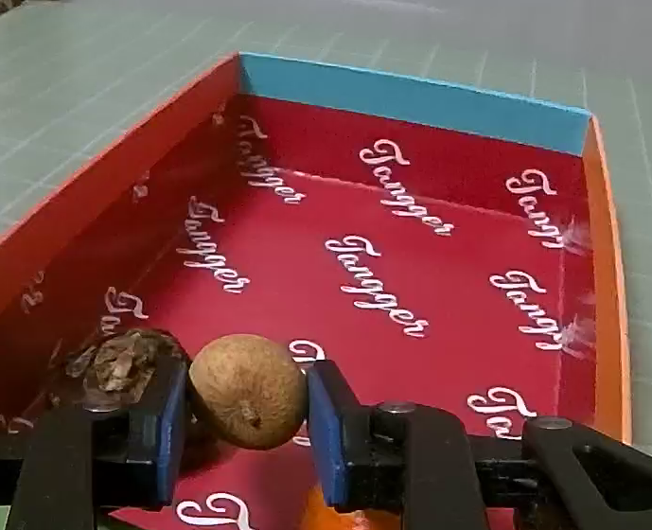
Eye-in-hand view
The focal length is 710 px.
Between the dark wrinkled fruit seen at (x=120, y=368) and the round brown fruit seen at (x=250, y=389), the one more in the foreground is the round brown fruit.
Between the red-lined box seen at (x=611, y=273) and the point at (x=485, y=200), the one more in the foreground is the red-lined box seen at (x=611, y=273).
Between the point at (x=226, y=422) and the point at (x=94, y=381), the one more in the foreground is the point at (x=226, y=422).
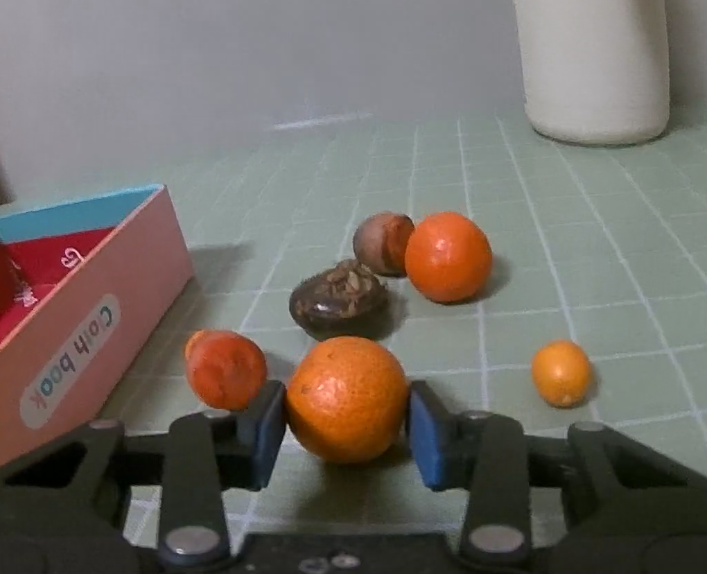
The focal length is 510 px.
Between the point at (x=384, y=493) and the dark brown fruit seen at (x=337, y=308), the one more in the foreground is the point at (x=384, y=493).
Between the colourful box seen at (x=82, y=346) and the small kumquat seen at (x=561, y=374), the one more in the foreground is the small kumquat.
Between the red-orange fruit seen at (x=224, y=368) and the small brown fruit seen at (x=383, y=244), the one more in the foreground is the red-orange fruit.
